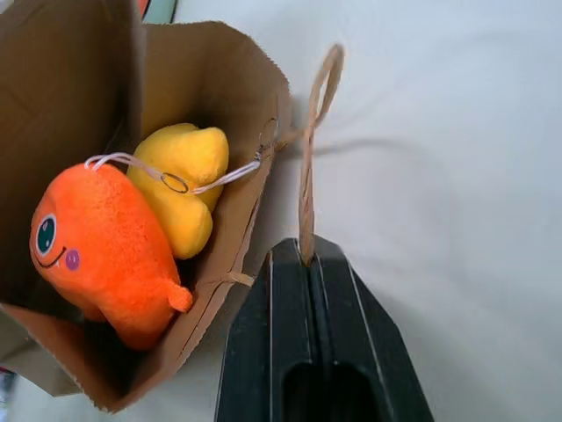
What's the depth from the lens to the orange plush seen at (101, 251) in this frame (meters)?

0.157 m

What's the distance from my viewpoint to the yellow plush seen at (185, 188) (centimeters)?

18.9 cm

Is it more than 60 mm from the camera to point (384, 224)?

yes

